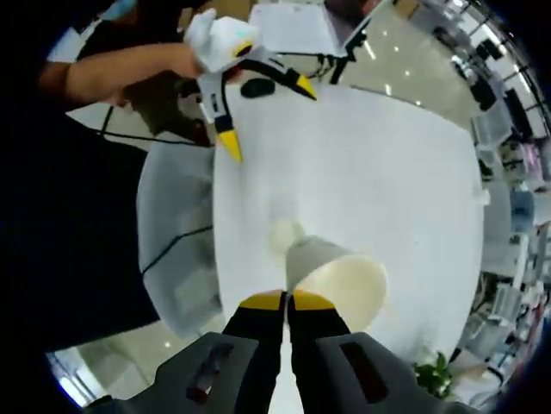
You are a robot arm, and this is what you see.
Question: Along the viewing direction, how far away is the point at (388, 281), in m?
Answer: I'd estimate 0.447 m.

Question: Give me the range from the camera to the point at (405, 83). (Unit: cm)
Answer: That's 51.5 cm.

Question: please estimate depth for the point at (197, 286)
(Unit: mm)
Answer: Roughly 415 mm.

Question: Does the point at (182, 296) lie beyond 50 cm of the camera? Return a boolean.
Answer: False

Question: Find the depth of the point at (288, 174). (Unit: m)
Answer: It's roughly 0.441 m from the lens.

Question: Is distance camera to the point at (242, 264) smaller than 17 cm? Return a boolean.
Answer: False

